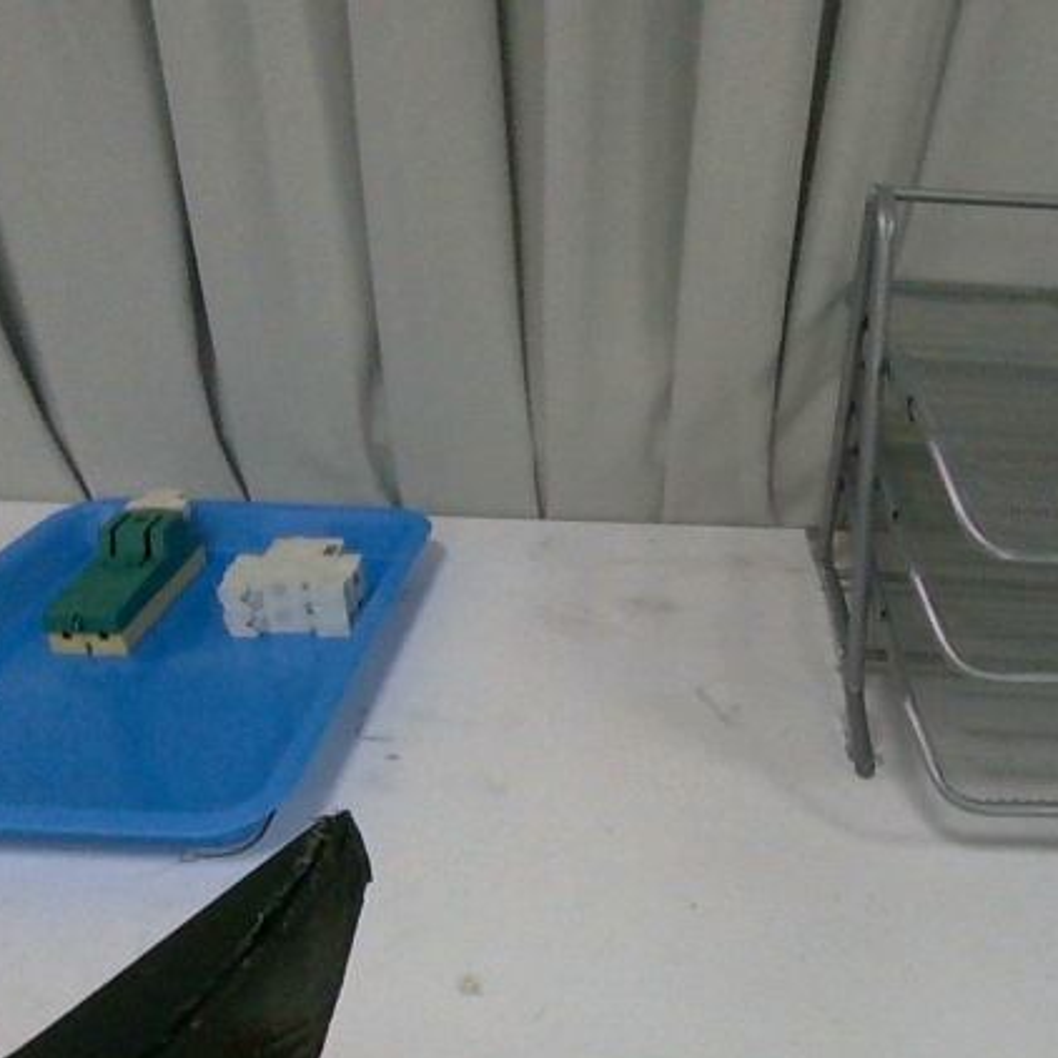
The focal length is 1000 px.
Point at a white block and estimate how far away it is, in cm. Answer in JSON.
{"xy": [292, 590], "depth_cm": 59.5}
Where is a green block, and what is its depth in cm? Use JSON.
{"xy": [126, 585], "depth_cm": 59.8}
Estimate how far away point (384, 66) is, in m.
0.57
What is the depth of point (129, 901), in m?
0.43
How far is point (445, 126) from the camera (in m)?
0.59
